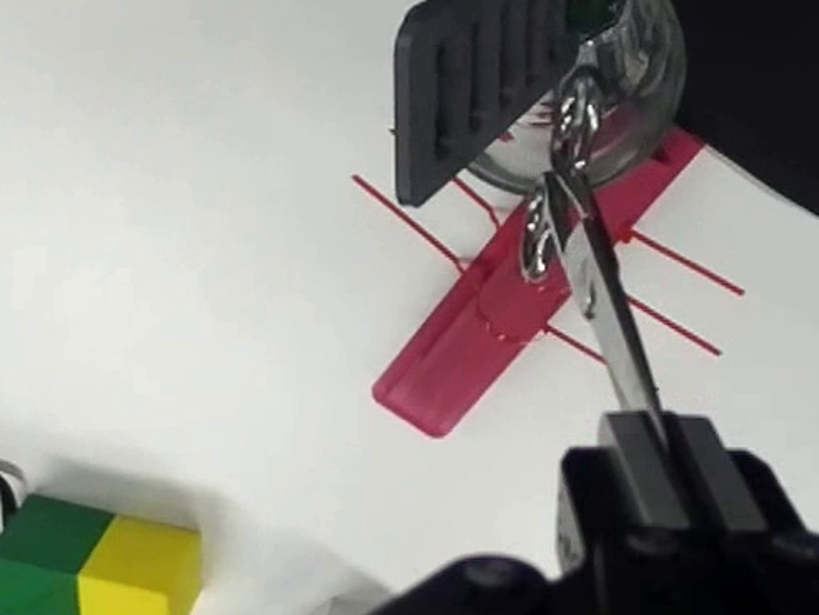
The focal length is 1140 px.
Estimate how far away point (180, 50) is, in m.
0.476
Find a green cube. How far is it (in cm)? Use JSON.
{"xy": [42, 547], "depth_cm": 60.0}
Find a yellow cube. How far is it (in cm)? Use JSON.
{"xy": [138, 580], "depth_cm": 58.8}
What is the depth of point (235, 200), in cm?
50.9
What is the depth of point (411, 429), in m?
0.562
